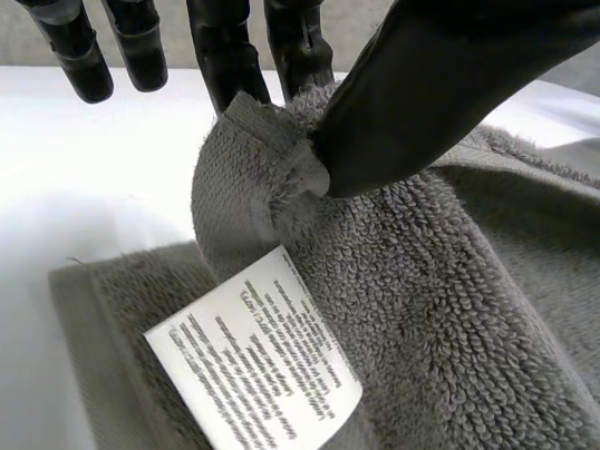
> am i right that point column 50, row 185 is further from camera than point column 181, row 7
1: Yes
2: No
2
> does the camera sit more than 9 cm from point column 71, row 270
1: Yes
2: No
1
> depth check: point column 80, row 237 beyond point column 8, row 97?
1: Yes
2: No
2
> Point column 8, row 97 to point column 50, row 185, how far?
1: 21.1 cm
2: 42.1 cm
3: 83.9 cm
1
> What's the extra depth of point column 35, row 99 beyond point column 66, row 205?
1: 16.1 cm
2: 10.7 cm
1
